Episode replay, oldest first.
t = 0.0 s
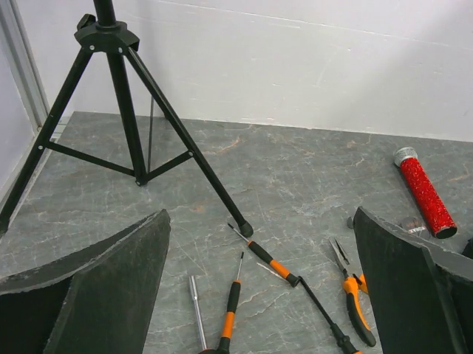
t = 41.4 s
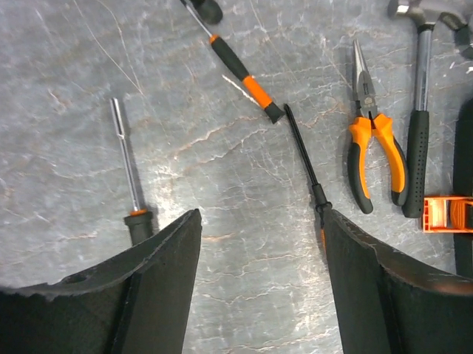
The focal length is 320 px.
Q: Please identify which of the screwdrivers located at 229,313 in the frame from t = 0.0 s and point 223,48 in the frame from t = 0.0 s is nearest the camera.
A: The screwdrivers located at 229,313 in the frame from t = 0.0 s
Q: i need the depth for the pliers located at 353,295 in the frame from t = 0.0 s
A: 42.6 centimetres
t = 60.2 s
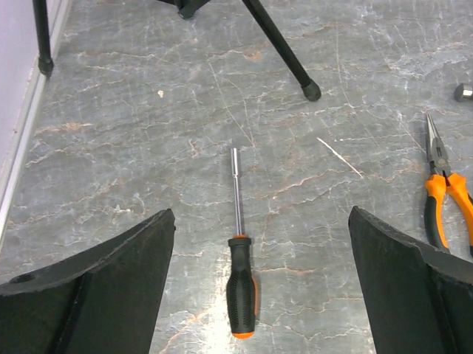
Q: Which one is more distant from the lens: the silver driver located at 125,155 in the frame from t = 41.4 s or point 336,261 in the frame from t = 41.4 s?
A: The silver driver located at 125,155 in the frame from t = 41.4 s
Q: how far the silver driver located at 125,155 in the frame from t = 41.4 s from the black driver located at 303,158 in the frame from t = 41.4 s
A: 16.1 centimetres
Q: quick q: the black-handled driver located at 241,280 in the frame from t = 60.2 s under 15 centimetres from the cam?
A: No
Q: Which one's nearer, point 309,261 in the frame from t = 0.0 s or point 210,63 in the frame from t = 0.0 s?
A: Point 309,261 in the frame from t = 0.0 s
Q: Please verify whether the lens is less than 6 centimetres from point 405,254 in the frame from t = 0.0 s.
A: No
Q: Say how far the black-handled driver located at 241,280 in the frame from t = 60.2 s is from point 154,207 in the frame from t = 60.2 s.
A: 13.2 centimetres
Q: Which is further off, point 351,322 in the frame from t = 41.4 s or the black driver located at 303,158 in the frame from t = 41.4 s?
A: The black driver located at 303,158 in the frame from t = 41.4 s
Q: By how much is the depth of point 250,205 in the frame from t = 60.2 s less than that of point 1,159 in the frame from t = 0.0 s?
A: 20.0 centimetres
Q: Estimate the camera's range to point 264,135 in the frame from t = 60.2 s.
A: 37.6 centimetres
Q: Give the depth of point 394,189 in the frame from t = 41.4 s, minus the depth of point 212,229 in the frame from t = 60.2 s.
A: -5.3 centimetres
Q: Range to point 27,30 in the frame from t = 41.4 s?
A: 28.8 centimetres
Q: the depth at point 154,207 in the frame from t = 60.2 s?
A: 37.2 centimetres
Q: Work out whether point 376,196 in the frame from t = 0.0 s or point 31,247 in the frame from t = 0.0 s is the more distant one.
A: Point 376,196 in the frame from t = 0.0 s
